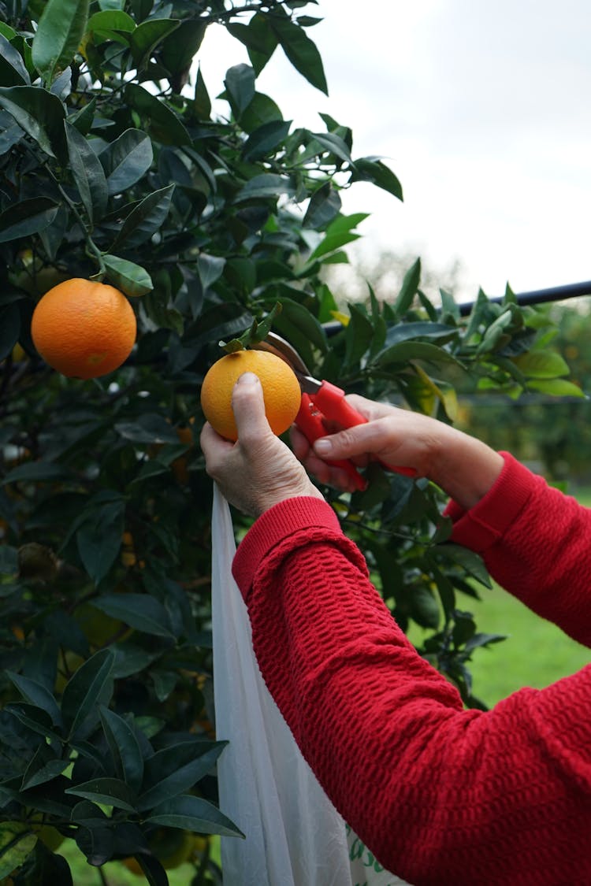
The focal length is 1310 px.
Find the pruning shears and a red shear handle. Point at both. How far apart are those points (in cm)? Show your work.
Pruning shears: at (321, 405), depth: about 110.8 cm
Red shear handle: at (347, 417), depth: about 111.4 cm
Offset across the image: about 2.4 cm
Depth offset = 111.4 - 110.8 = 0.6 cm
Distance = sqrt(offset across the image^2 + depth offset^2) = sqrt(2.4^2 + 0.6^2) = 2.5 cm
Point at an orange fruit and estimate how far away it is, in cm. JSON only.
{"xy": [83, 328], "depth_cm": 94.3}
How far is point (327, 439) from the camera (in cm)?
110.9
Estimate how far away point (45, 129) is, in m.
0.91
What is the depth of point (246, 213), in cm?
112.0
